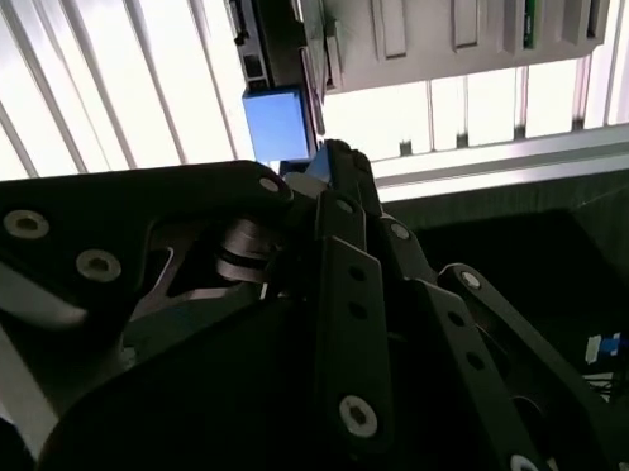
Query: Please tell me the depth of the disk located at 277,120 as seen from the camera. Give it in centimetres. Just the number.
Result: 17.8
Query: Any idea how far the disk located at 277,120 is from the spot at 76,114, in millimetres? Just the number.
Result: 231
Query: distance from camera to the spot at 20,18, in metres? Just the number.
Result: 0.306
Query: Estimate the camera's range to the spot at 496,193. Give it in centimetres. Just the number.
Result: 129.0
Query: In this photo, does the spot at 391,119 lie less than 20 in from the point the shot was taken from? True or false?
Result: true
